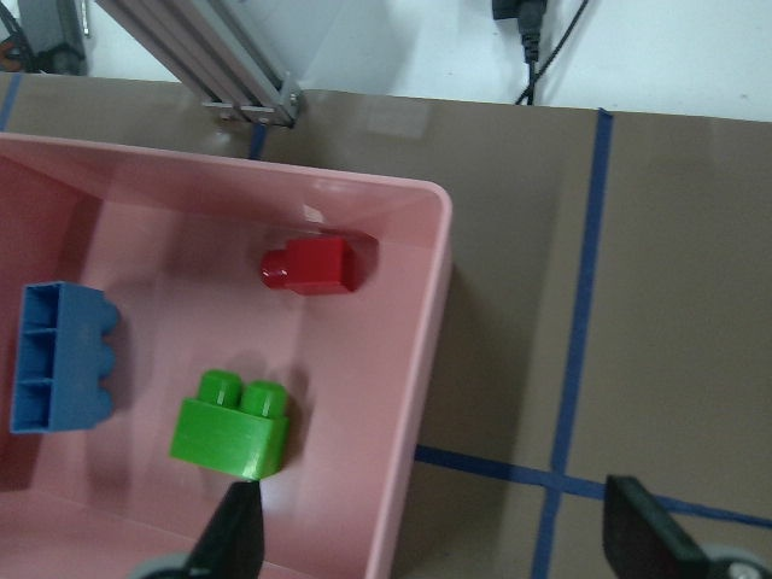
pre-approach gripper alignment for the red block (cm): left 5.8, then up 5.1
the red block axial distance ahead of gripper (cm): 20.2
